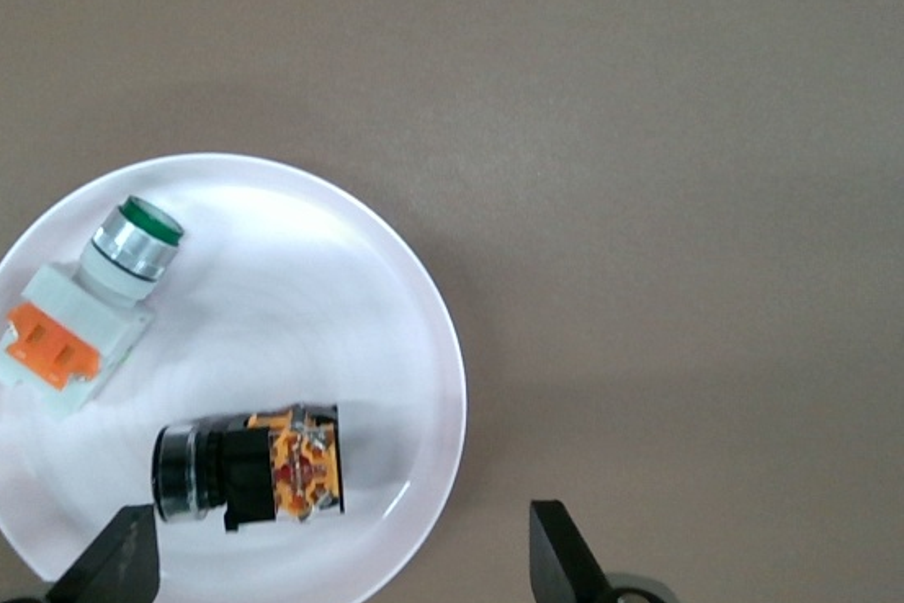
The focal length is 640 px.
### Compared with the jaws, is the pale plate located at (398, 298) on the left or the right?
right

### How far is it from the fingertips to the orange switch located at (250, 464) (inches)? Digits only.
2.7

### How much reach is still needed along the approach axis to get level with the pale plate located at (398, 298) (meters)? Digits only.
0.083

